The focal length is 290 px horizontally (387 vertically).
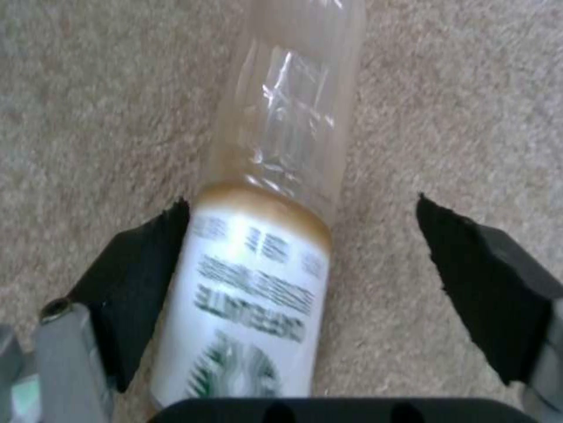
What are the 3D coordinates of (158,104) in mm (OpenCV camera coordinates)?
(-65, -42, 151)

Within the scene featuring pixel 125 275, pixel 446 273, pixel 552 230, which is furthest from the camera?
pixel 552 230

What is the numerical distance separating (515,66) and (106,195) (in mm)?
217

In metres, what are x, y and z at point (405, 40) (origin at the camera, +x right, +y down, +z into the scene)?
(0.068, -0.069, 0.152)

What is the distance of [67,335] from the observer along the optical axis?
6.2cm

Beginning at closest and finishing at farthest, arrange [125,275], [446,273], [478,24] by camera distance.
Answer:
1. [125,275]
2. [446,273]
3. [478,24]

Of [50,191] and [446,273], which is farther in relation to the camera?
[50,191]

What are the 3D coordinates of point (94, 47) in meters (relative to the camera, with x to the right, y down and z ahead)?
(-0.105, -0.069, 0.160)

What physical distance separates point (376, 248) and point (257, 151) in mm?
68

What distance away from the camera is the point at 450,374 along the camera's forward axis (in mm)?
121

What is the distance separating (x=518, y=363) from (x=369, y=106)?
0.10 metres

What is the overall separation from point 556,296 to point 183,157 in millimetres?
144

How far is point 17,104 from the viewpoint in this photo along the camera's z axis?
154mm

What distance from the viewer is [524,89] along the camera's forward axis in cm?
14.6

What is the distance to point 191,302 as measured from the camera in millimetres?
88

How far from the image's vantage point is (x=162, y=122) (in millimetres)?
149

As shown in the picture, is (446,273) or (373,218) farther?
(373,218)

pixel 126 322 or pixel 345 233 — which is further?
pixel 345 233

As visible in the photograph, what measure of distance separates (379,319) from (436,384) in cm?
3.0

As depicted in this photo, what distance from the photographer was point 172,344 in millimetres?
88

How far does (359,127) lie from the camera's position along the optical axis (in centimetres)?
14.4

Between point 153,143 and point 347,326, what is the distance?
0.12 meters

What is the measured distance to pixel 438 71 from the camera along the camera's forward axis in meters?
0.15
